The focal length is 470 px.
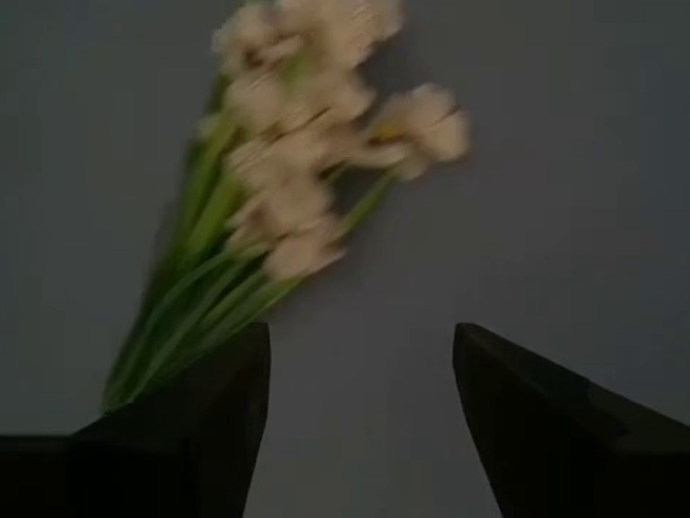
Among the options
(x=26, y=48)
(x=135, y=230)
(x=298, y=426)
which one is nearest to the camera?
(x=298, y=426)

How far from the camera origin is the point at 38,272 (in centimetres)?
23.5

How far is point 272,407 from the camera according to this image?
190 mm

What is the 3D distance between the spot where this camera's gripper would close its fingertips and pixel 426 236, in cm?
7.6

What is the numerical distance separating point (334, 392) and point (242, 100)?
11.3cm

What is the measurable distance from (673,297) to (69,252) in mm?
256

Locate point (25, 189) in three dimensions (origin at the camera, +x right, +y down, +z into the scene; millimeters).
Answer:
(-172, -37, 241)

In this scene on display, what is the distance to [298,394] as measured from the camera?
0.187 metres

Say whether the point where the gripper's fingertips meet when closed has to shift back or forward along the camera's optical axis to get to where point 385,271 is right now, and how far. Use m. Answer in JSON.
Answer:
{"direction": "forward", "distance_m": 0.070}

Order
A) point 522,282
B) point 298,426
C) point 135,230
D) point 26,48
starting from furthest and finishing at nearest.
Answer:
point 26,48 → point 135,230 → point 298,426 → point 522,282

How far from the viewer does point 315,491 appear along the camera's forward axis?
0.183 m

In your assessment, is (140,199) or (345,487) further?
(140,199)

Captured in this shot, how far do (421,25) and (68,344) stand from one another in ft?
0.719

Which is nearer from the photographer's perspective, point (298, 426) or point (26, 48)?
point (298, 426)

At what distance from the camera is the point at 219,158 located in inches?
6.50

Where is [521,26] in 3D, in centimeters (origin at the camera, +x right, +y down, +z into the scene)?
(6.3, -8.4, 17.1)

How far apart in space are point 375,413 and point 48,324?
0.572ft

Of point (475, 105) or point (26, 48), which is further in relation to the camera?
point (26, 48)

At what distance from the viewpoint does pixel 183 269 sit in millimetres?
179

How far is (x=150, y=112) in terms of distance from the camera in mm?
218

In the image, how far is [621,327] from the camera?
0.156 m

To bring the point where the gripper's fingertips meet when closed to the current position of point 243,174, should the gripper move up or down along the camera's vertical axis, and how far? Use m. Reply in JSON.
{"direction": "up", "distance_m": 0.045}

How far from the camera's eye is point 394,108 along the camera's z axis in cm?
17.8

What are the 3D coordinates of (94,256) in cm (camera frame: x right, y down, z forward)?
(-12.4, -0.1, 22.4)

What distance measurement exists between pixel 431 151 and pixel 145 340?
0.135 meters

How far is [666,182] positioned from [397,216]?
0.288 ft

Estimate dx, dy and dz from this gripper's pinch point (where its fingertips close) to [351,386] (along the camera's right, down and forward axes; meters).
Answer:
(-0.003, 0.030, 0.072)
